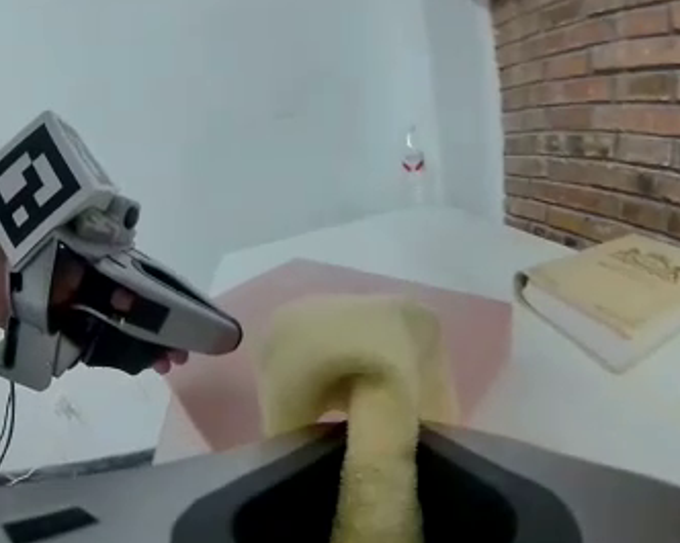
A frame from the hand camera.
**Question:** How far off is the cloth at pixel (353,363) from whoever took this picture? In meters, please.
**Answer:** 0.095 m

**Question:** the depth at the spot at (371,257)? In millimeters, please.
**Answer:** 567 mm

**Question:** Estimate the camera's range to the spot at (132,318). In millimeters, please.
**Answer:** 172 mm

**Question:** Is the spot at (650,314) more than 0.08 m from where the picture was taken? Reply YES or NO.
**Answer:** YES

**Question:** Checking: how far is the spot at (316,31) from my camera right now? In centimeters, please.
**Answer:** 72.6 cm

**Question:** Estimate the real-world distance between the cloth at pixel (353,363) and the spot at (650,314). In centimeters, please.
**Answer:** 27.6 cm

